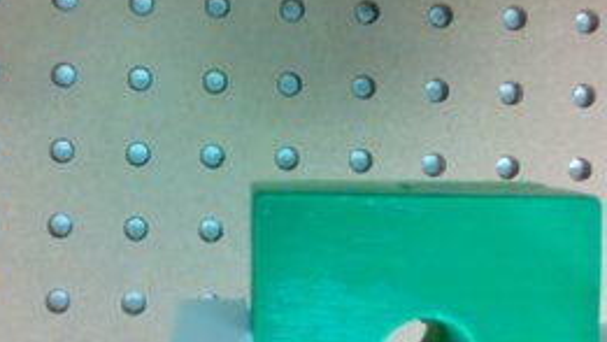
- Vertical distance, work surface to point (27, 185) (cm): 0.0
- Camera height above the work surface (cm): 24.3
